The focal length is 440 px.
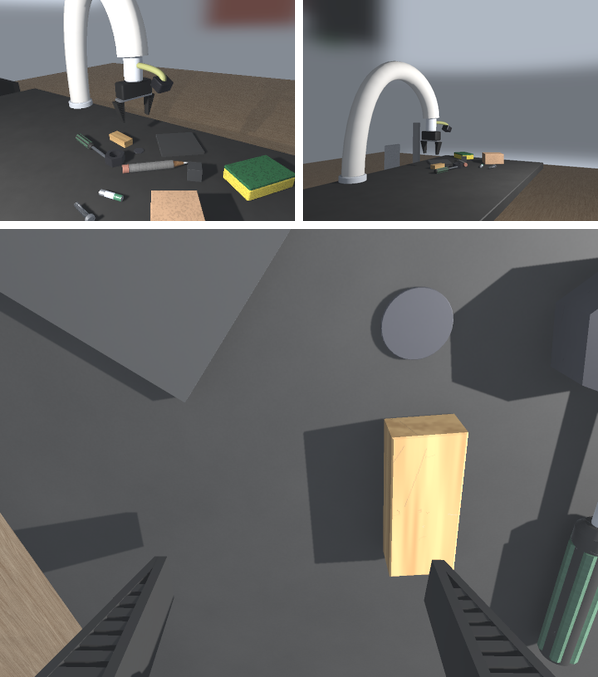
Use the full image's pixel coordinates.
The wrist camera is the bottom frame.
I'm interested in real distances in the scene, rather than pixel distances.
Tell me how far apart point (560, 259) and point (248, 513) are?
0.146m

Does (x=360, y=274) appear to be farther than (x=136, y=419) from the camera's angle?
No

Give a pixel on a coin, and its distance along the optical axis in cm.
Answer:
[416,323], 14.9 cm

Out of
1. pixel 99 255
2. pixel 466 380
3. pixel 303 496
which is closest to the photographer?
pixel 99 255

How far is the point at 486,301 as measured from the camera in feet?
0.483

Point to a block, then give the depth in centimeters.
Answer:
[421, 491], 16.2 centimeters

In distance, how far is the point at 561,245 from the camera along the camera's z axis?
0.456ft

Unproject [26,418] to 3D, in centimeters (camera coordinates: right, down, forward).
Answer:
(-10.4, -1.3, 16.8)

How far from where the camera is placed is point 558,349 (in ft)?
0.492

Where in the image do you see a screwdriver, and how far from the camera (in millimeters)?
(573, 596), 189 millimeters

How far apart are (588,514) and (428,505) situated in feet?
0.259

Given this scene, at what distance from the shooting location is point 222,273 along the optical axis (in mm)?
137

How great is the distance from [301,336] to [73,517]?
0.410 ft

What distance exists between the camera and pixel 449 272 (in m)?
0.143

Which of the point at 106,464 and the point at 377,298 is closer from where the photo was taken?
the point at 377,298

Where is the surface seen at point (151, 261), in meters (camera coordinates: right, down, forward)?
(-0.045, -0.059, 0.136)

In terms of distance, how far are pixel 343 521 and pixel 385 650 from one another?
0.087 meters

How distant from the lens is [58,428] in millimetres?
171

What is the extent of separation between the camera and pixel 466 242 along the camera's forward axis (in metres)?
0.139

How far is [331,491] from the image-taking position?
0.183 m
